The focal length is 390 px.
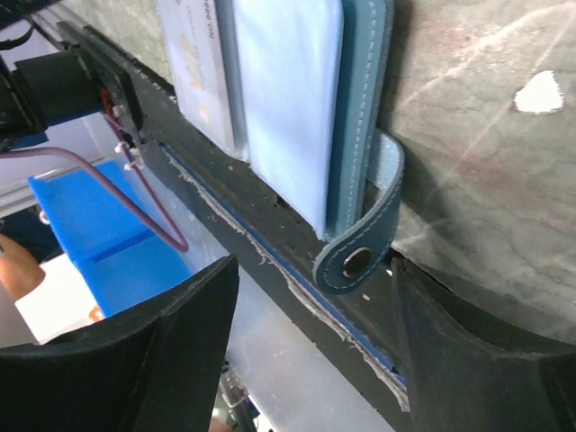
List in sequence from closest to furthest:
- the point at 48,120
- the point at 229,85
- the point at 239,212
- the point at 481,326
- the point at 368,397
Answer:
the point at 481,326, the point at 229,85, the point at 368,397, the point at 239,212, the point at 48,120

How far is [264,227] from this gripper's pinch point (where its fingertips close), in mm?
101

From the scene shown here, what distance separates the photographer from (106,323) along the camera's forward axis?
0.291 ft

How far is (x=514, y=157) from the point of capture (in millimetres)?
89

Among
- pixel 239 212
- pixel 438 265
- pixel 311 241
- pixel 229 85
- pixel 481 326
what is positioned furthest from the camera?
pixel 239 212

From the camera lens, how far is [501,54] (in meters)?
0.081

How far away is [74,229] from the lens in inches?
21.73

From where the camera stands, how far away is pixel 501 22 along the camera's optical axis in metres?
0.078

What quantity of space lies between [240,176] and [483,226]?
15.9cm

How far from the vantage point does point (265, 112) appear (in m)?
0.162

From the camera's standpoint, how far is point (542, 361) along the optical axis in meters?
0.040

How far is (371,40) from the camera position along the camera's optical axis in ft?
0.325

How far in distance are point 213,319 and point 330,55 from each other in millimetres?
83

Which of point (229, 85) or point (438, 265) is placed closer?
point (438, 265)

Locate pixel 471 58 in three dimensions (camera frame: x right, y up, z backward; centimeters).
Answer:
(4.3, 3.7, -8.7)

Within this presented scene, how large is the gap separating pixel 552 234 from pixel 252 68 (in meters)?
0.120

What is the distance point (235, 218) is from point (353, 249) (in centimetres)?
17.4

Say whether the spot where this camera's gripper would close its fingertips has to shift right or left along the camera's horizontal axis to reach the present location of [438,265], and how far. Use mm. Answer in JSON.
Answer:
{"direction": "right", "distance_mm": 42}

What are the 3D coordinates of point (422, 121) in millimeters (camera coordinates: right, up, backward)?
(38, 27, -107)

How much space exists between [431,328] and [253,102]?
11.9cm

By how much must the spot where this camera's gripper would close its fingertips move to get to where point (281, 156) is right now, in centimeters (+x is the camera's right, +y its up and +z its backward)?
(-1.2, 4.3, -1.8)

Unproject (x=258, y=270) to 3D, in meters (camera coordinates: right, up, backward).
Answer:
(-0.020, -0.039, -0.283)

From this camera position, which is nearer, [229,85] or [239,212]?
[229,85]

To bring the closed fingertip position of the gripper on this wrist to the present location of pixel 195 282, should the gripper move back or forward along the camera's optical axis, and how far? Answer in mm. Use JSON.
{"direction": "back", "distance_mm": 33}

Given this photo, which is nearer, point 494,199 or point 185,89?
point 494,199

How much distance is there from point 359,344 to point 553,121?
15.1 centimetres

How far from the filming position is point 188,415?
99mm
